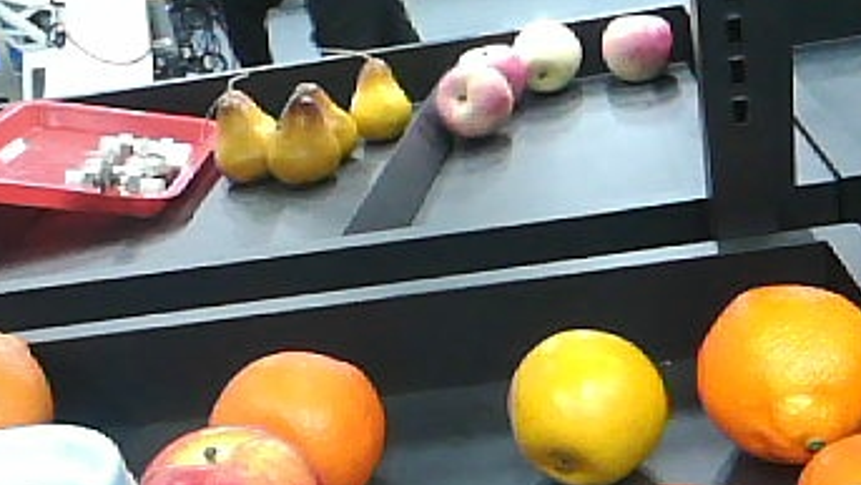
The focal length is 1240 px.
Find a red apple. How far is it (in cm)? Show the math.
Position in the image: (475, 101)
Opposite edges: (464, 66), (487, 135)
Size in the image = sqrt((487 - 464)^2 + (135 - 66)^2) = 73 px
Physical size: about 7.7 cm
Depth = focal length * physical size / size in the image = 1240 * 7.7 / 73 = 130.8 cm
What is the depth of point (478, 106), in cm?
128.2
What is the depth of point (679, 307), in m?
0.779
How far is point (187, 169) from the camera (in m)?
1.316
